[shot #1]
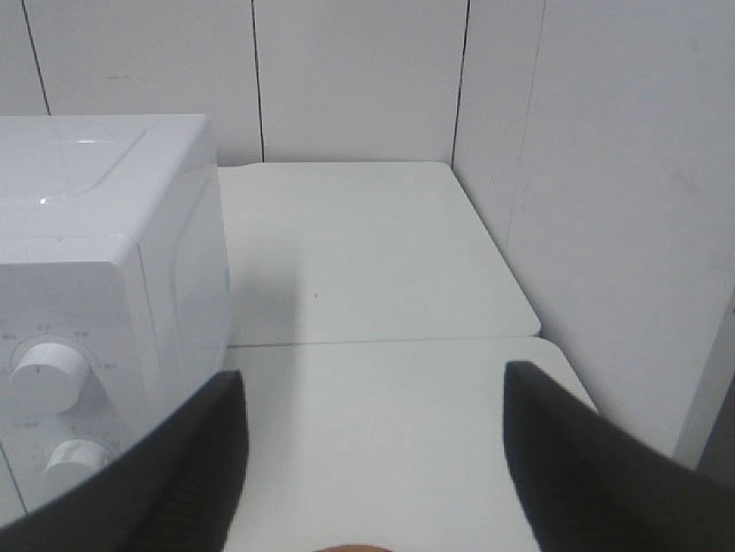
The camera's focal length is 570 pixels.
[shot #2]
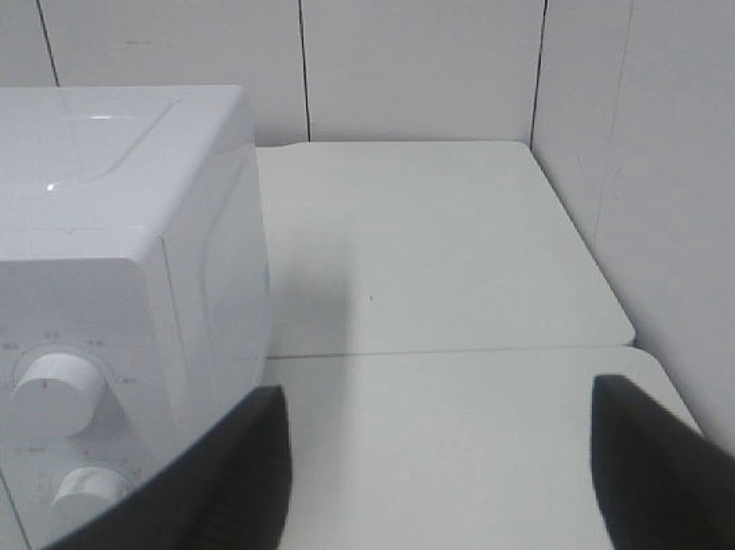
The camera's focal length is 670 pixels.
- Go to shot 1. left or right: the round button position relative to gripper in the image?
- left
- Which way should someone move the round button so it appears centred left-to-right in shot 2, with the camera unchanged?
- right
